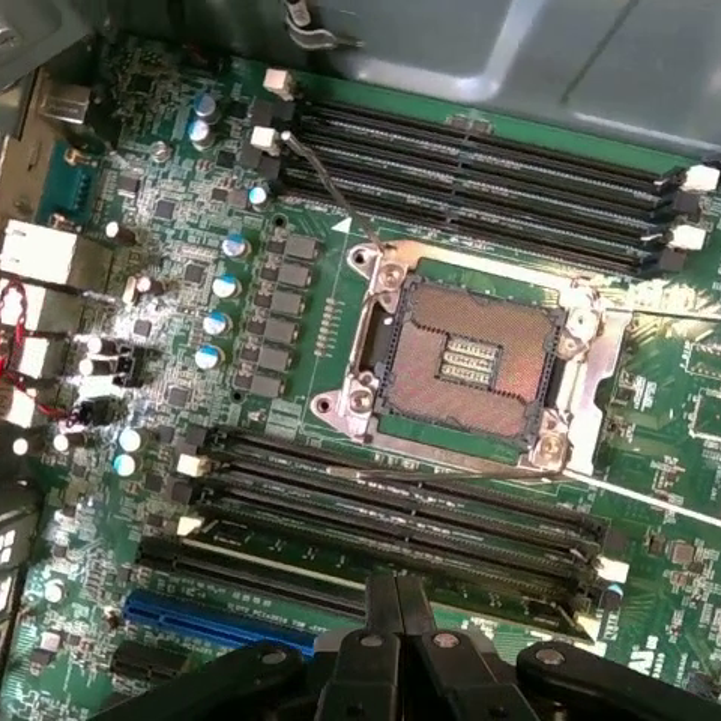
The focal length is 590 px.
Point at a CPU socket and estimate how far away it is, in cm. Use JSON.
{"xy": [451, 356], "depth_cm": 21.6}
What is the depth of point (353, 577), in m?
0.190
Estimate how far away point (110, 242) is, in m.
0.223
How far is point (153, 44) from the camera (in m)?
0.222
